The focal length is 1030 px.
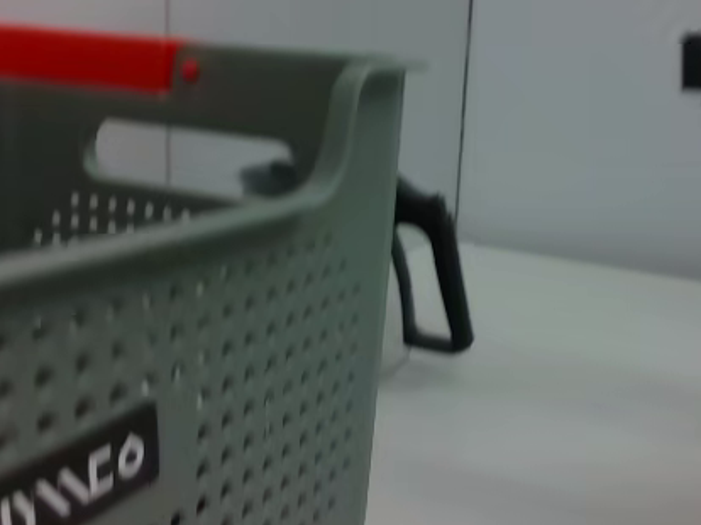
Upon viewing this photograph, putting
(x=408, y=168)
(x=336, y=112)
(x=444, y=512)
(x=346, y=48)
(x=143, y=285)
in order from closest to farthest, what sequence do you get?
(x=143, y=285) → (x=336, y=112) → (x=444, y=512) → (x=346, y=48) → (x=408, y=168)

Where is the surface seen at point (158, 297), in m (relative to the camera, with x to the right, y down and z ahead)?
(-0.045, 0.008, 0.243)

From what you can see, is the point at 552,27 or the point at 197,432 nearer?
the point at 197,432

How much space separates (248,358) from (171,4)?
387mm

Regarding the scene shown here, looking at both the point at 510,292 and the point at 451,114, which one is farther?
the point at 451,114

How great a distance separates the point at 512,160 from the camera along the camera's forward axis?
0.944 metres

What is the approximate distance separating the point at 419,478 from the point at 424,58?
1.629 ft

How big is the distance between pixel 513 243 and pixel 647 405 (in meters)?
0.397

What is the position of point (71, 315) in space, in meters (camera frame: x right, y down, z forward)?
(-0.059, 0.011, 0.221)

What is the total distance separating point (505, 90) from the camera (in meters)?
0.934

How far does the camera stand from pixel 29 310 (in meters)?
0.210

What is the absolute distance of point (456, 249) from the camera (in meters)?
0.574

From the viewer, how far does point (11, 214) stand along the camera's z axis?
0.473 meters

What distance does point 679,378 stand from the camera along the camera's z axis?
62.0cm

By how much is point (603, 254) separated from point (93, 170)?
1.892ft

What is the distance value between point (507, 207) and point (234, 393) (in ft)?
2.317

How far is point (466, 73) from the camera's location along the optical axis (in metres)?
0.949

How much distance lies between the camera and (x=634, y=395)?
59.1cm

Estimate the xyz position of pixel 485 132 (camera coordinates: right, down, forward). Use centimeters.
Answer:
(12.5, -12.0, 95.2)

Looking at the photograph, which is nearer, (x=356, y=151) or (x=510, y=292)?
(x=356, y=151)

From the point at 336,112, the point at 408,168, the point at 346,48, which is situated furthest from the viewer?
the point at 408,168

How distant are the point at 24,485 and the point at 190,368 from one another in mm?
53

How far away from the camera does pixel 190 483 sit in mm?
266
